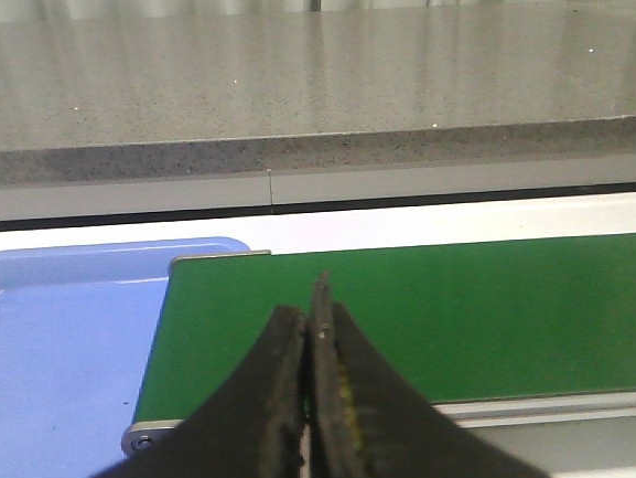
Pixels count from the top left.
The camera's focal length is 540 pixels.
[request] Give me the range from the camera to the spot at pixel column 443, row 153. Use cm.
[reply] 57.7
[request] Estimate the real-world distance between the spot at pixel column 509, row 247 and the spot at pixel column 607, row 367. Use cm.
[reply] 12.3
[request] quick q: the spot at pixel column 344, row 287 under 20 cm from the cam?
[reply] No.
